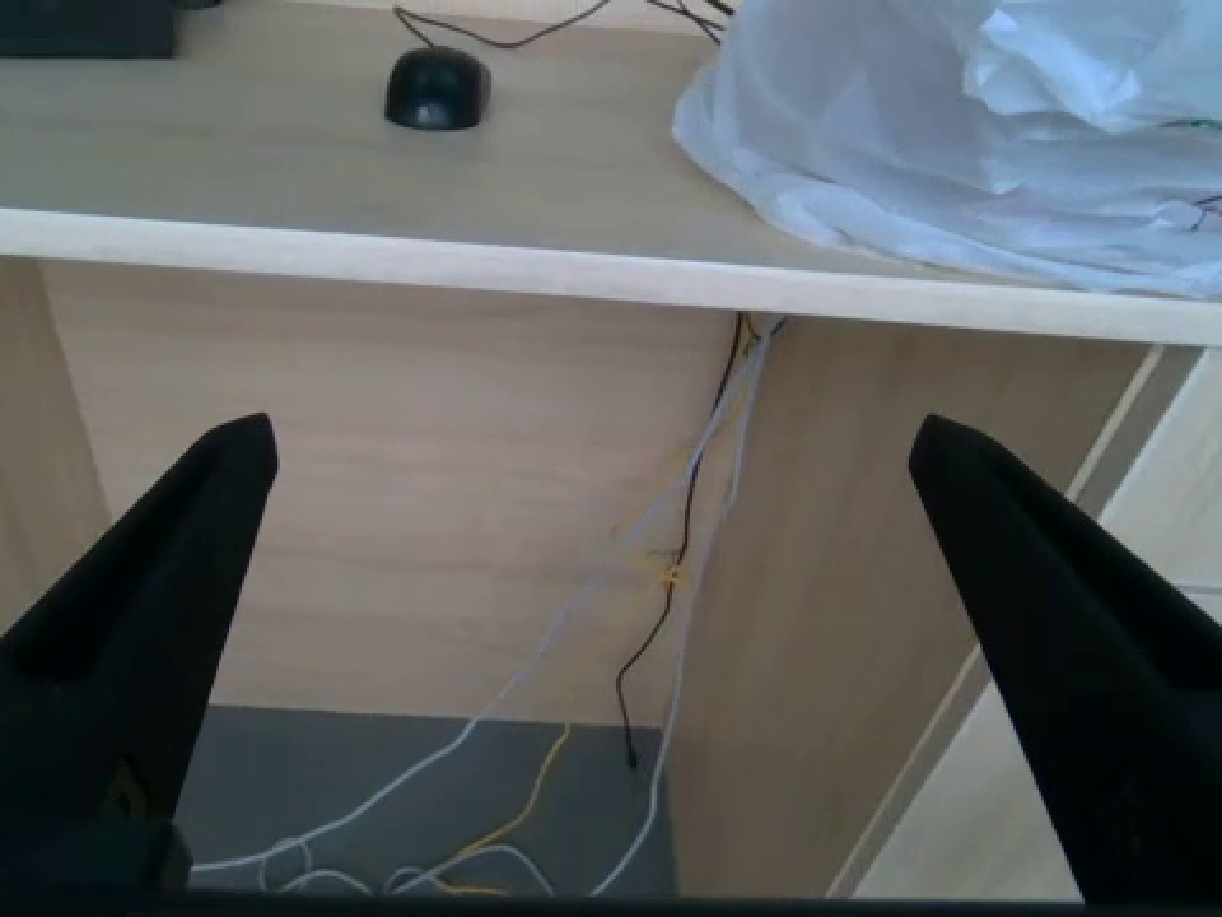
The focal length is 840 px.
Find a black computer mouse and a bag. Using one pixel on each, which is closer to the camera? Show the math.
Black computer mouse: pixel (441, 77), depth ≈ 43.2 cm
Bag: pixel (877, 126), depth ≈ 30.1 cm
Comparison: 30.1 < 43.2
Closer to the camera: bag
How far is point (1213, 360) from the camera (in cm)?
34.4
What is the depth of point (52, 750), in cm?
7.2
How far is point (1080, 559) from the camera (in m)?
0.101
